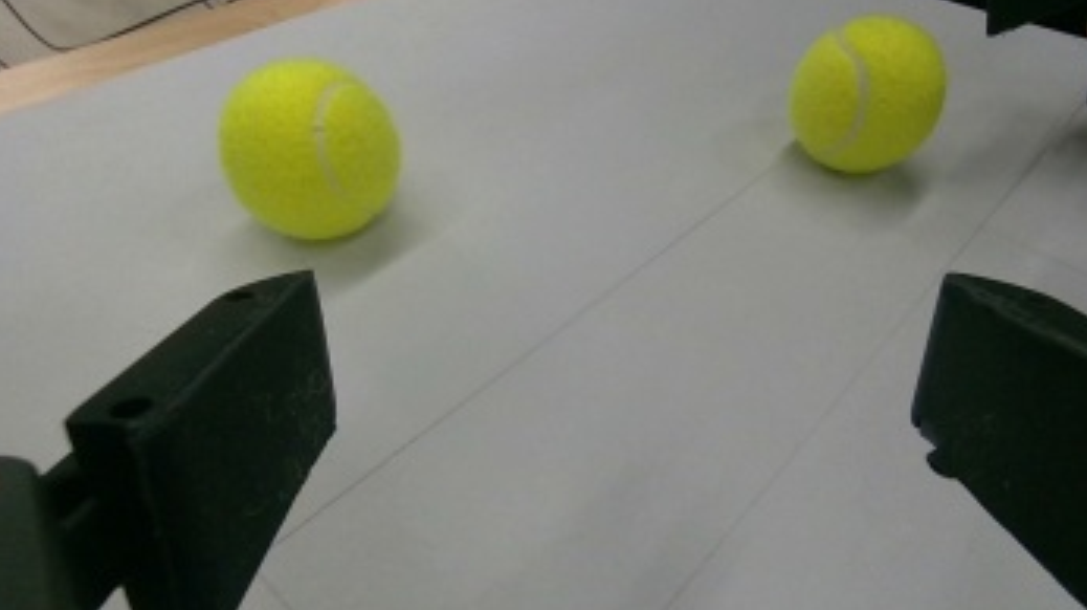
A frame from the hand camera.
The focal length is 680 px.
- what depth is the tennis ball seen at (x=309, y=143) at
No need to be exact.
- approximately 24 cm
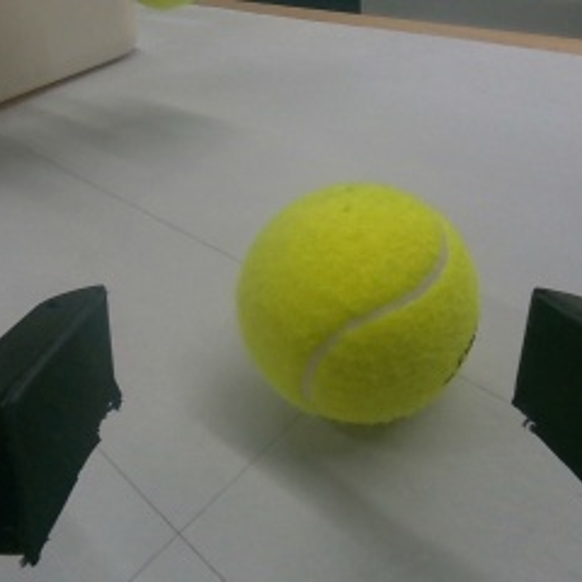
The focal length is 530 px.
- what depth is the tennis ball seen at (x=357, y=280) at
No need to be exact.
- approximately 12 cm
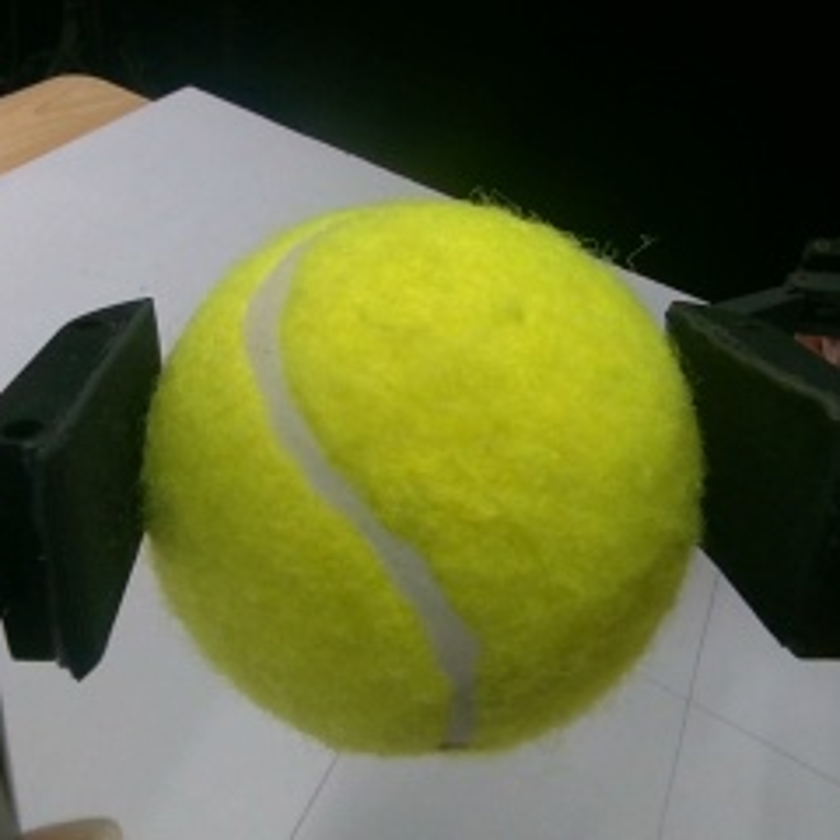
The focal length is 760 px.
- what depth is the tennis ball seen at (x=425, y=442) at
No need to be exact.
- approximately 7 cm
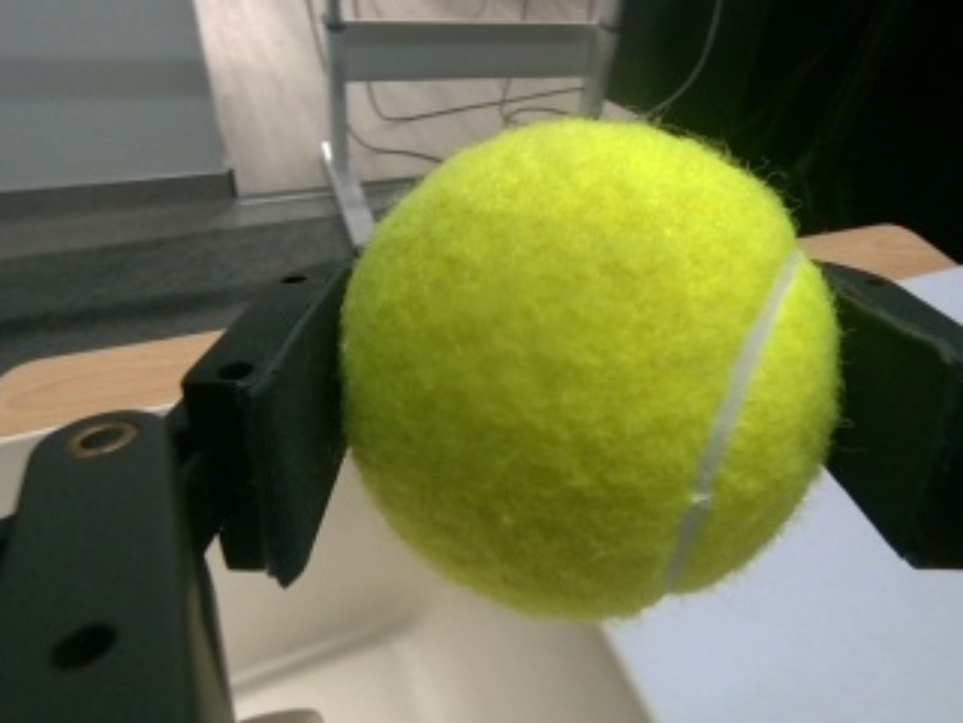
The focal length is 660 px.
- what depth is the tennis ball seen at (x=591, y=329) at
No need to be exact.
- approximately 7 cm
